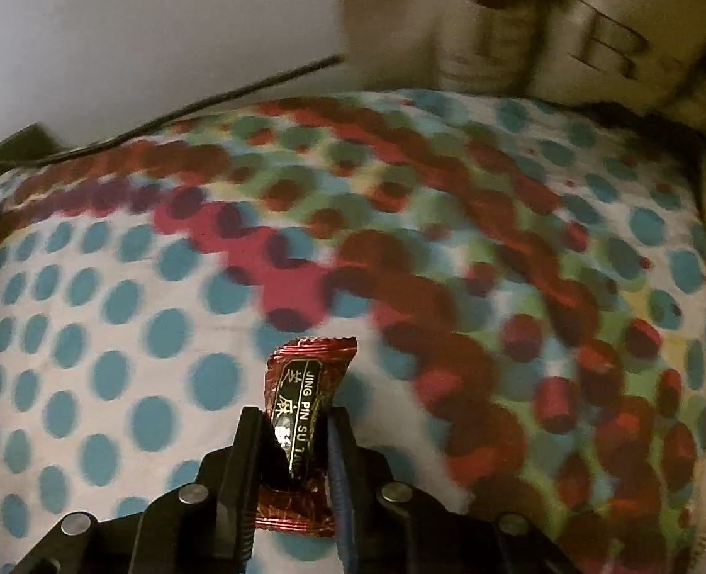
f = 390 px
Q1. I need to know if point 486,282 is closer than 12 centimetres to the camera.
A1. no

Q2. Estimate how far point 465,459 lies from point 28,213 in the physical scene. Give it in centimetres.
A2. ~31 centimetres

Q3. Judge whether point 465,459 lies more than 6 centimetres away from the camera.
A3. yes

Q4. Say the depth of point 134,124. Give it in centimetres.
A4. ~24 centimetres

